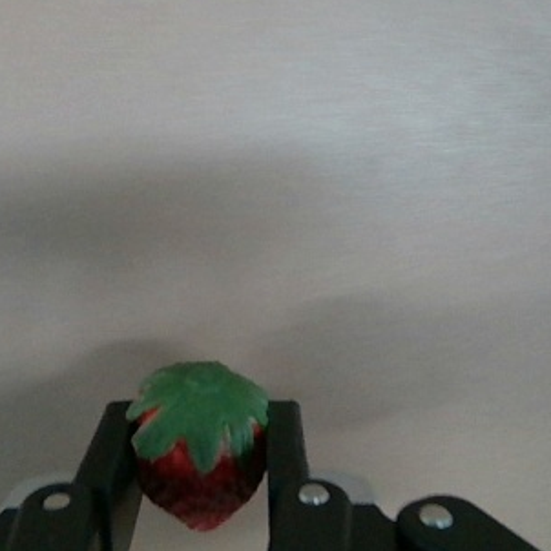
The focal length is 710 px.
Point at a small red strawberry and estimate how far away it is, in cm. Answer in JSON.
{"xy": [201, 416], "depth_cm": 13.9}
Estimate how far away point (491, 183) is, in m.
0.200
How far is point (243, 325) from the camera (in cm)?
19.9
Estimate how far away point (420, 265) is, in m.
0.199
